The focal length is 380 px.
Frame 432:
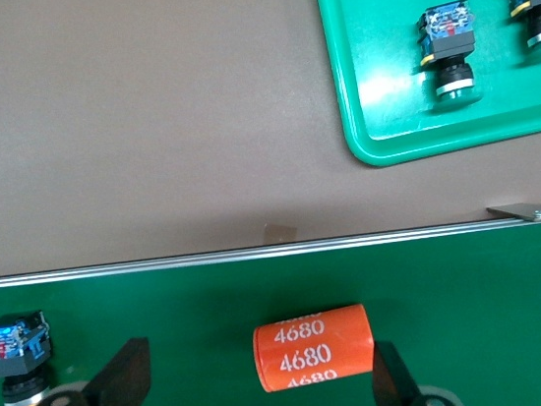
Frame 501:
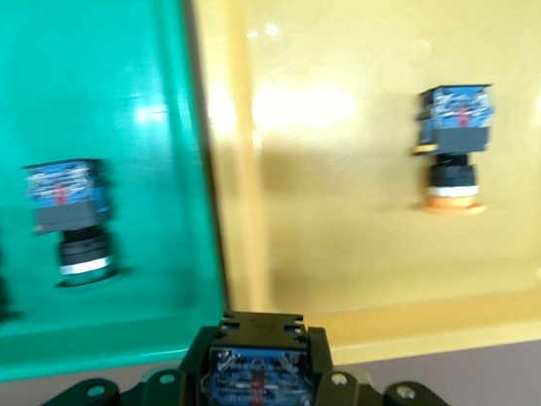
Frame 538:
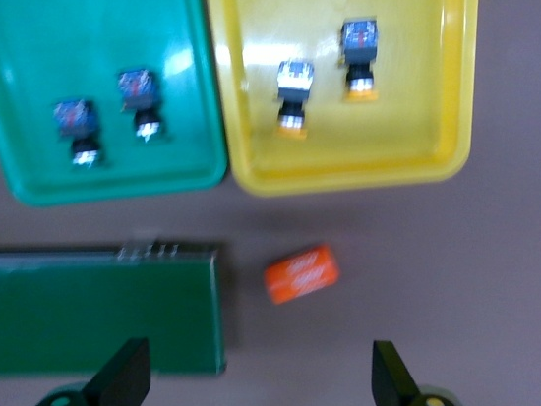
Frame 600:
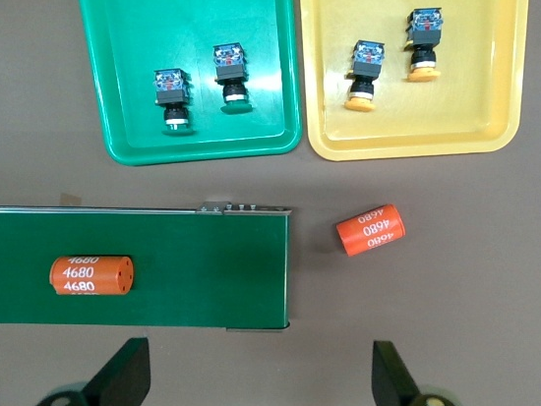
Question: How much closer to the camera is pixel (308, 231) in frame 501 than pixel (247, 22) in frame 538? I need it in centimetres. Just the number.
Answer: 15.1

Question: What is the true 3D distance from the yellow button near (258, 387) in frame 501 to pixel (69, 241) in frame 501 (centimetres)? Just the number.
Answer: 16.0

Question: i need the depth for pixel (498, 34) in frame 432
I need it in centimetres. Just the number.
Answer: 31.2

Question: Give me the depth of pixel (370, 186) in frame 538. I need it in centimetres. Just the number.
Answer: 45.5

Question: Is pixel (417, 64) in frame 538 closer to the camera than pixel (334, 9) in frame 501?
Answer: No

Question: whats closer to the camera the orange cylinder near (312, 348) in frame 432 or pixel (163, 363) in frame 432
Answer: orange cylinder near (312, 348) in frame 432

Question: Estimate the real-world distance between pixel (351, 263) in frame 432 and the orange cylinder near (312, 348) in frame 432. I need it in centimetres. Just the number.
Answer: 6.7

